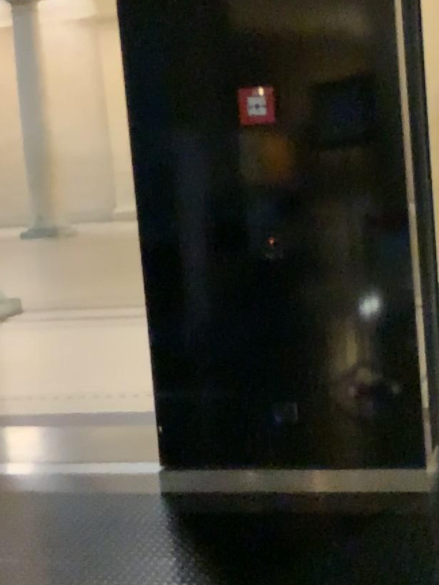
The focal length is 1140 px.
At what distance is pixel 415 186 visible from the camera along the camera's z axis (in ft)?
13.4

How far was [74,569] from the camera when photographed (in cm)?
385

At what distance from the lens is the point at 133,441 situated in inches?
196

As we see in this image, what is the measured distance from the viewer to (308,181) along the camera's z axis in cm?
418

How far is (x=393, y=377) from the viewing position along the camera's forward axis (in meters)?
4.21

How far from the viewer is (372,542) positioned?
380 centimetres

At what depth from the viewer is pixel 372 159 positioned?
13.5 feet

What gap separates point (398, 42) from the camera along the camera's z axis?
13.6ft
